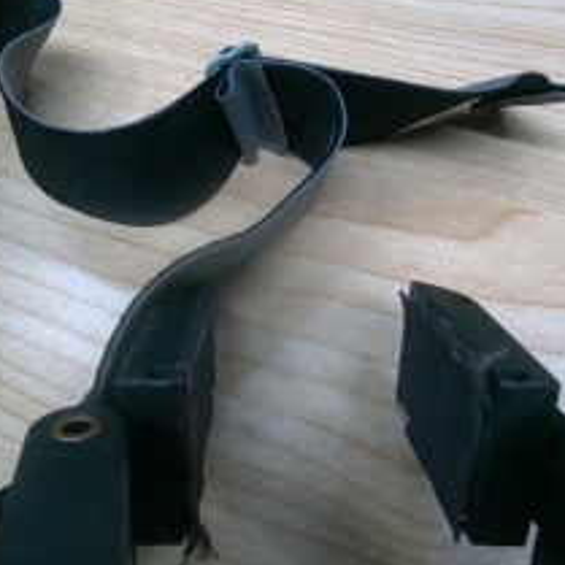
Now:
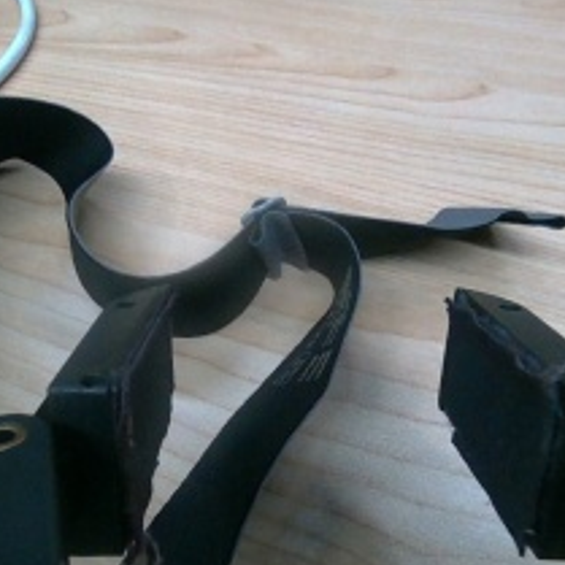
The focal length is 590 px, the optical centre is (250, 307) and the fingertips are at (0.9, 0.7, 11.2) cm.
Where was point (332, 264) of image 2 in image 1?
[315, 137]
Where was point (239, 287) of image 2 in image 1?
[202, 162]
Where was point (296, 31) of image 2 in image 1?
out of view
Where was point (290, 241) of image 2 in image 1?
[265, 106]
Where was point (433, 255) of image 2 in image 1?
[436, 144]
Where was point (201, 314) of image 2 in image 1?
[157, 194]
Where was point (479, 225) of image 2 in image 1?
[496, 91]
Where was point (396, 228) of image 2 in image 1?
[397, 94]
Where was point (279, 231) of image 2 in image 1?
[252, 88]
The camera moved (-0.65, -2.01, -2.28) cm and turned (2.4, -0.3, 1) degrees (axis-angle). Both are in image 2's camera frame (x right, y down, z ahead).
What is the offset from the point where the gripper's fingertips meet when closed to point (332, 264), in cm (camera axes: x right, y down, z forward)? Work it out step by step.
Same point in image 1: (315, 137)
Lens distortion: small
Corrected for the turn = (315, 137) rotated by (-2.4, 0.3, -1) degrees = (315, 162)
Shift in y = 162 − 264 = -102 px
Pixels from centre = 162 − 307 = -145 px
Depth = (focal length × move down − pixels from centre × move ahead) ÷ shift = (590 × (-2.01) − (-145) × (-2.28)) ÷ (-102) = (-1185.9 − 330.6) ÷ (-102) = -1516.5 ÷ (-102) = 14.9 cm
Right of the camera = (x − centre x) × depth ÷ focal length = (332 − 250) × 14.9 ÷ 590 = 2.1 cm
Down from the camera = (y − centre y) × depth ÷ focal length = (264 − 307) × 14.9 ÷ 590 = -1.1 cm
Offset = (right, down, depth) − fingertips = (2.1, -1.1, 14.9) − (0.9, 0.7, 11.2) = (1.2, -1.8, 3.7) cm
Would the fingertips close on that exact spot? no
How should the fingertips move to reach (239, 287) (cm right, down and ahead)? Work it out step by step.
Same point in image 1: (202, 162)
Lens distortion: small
Corrected for the turn = (202, 162) rotated by (-2.4, 0.3, -1) degrees = (203, 189)
Shift in y = 189 − 287 = -98 px
Pixels from centre = 189 − 307 = -118 px
Depth = (focal length × move down − pixels from centre × move ahead) ÷ shift = (590 × (-2.01) − (-118) × (-2.28)) ÷ (-98) = (-1185.9 − 269.04) ÷ (-98) = -1454.94 ÷ (-98) = 14.8 cm
Right of the camera = (x − centre x) × depth ÷ focal length = (239 − 250) × 14.8 ÷ 590 = -0.3 cm
Down from the camera = (y − centre y) × depth ÷ focal length = (287 − 307) × 14.8 ÷ 590 = -0.5 cm
Offset = (right, down, depth) − fingertips = (-0.3, -0.5, 14.8) − (0.9, 0.7, 11.2) = (-1.2, -1.2, 3.6) cm
Would the fingertips close on that exact spot? no
